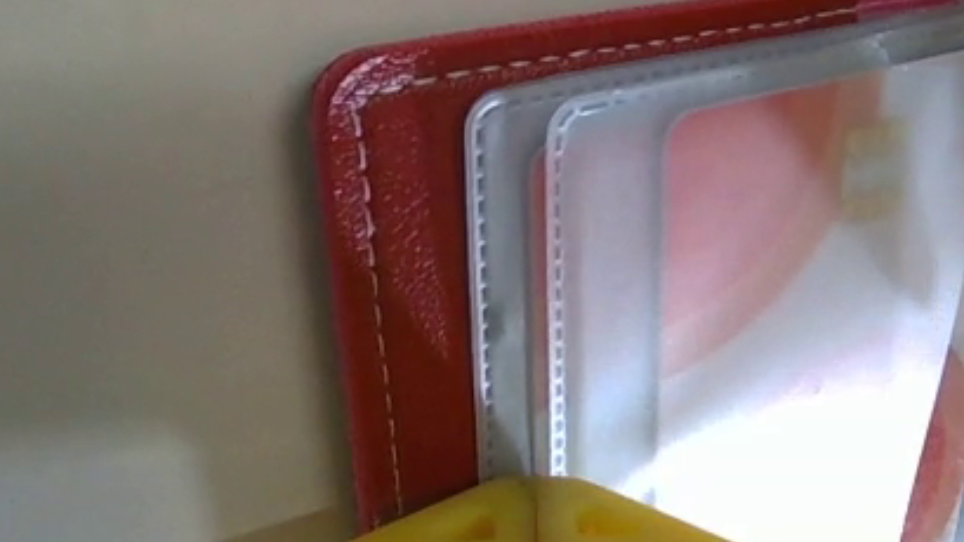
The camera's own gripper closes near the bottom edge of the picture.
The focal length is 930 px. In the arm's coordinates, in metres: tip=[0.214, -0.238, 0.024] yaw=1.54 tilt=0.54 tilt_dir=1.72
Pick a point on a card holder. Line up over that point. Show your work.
Card holder: at (385, 302)
Spot straight below the gripper: (498, 481)
Error right in the image ≈ -0.013 m
Error up in the image ≈ 0.029 m
Image right, in the arm's axes = (cos(yaw), sin(yaw)) = (cos(1.54), sin(1.54)) = (0.031, 1.000)
Image up, in the arm's axes = (-sin(yaw), cos(yaw)) = (-1.000, 0.031)
Move = error right × image right + error up × image up = -0.013 × (0.031, 1.000) + 0.029 × (-1.000, 0.031) = (-0.029, -0.012) m
New position = tip + move = (0.214, -0.238) + (-0.029, -0.012) = (0.185, -0.250) m
Length of the move = √((-0.029)² + (-0.012)²) = 0.031 m
Lined up before the move (within 0.02 m)? 0.031 ≥ 0.02, so no
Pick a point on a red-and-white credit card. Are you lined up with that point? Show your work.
Red-and-white credit card: at (804, 302)
Spot straight below the gripper: (498, 481)
Error right in the image ≈ 0.033 m
Error up in the image ≈ 0.017 m
Image right, in the arm's axes = (cos(yaw), sin(yaw)) = (cos(1.54), sin(1.54)) = (0.031, 1.000)
Image up, in the arm's axes = (-sin(yaw), cos(yaw)) = (-1.000, 0.031)
Move = error right × image right + error up × image up = 0.033 × (0.031, 1.000) + 0.017 × (-1.000, 0.031) = (-0.016, 0.034) m
New position = tip + move = (0.214, -0.238) + (-0.016, 0.034) = (0.198, -0.204) m
Length of the move = √((-0.016)² + 0.034²) = 0.038 m
Lined up (within 0.02 m)? 0.038 ≥ 0.02, so no
